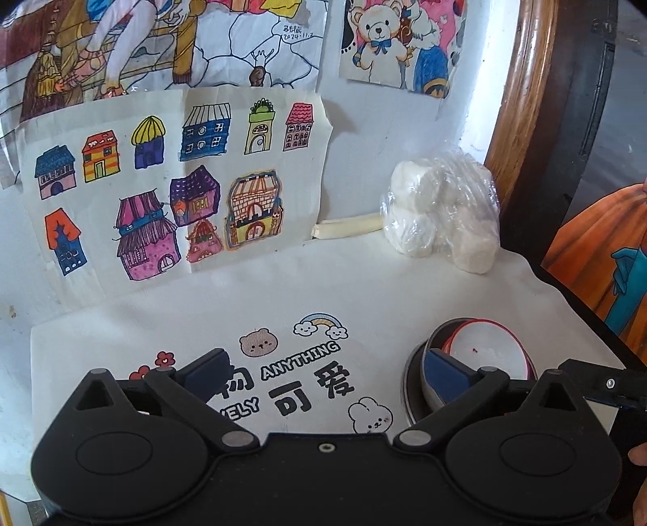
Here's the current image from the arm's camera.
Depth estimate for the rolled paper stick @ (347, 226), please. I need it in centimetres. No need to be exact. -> 46cm
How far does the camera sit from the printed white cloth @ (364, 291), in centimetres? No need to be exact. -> 38cm
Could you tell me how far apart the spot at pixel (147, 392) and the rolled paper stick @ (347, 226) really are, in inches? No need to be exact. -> 16in
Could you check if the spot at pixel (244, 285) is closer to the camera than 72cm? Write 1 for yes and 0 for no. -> 1
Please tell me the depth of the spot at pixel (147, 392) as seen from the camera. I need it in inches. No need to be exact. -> 3in
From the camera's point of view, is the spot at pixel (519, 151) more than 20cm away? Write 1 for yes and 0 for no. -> 1
